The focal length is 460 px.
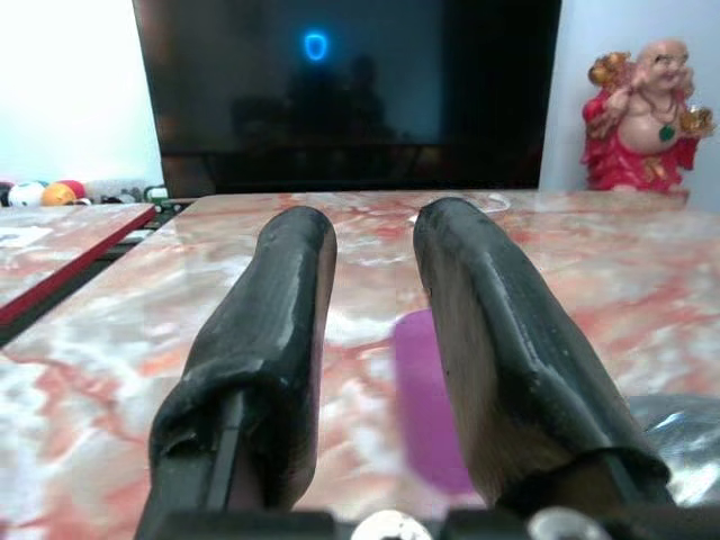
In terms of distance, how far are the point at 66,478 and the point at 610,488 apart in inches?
11.68

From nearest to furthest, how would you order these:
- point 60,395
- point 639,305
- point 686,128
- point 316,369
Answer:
point 316,369 → point 60,395 → point 639,305 → point 686,128

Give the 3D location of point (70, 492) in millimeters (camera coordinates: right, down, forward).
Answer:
(-159, 124, 250)

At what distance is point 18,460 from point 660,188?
145.3 centimetres

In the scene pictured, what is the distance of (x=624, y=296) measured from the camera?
464mm

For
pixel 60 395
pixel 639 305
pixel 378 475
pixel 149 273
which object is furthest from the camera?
pixel 149 273

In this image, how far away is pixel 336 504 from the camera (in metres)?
0.241

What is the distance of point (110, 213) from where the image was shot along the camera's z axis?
86.3 centimetres

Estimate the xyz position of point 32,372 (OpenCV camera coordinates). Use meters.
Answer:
(-0.257, 0.083, 0.356)

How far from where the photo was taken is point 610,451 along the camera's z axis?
6.2cm

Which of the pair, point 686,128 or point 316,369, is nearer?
point 316,369

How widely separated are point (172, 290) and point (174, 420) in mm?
461

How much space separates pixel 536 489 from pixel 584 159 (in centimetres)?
138.8

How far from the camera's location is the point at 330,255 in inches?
3.54

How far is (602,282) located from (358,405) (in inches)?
13.14

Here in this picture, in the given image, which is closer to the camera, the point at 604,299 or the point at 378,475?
the point at 378,475

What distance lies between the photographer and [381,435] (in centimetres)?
28.6

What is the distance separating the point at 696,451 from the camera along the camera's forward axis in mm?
224

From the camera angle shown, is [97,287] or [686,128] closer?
[97,287]

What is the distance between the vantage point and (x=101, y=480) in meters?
0.257

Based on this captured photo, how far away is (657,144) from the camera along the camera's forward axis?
1196mm

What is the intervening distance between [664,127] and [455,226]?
1401 millimetres

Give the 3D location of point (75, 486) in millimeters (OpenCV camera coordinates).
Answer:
(-158, 123, 254)
